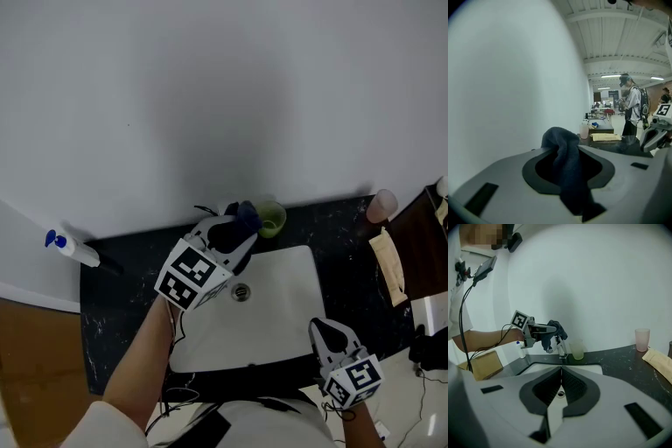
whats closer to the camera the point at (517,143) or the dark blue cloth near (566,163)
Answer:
dark blue cloth near (566,163)
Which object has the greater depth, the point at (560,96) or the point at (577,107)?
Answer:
point at (577,107)
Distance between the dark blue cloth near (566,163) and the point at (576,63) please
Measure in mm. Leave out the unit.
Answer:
1116
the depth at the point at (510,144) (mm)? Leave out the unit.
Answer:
135
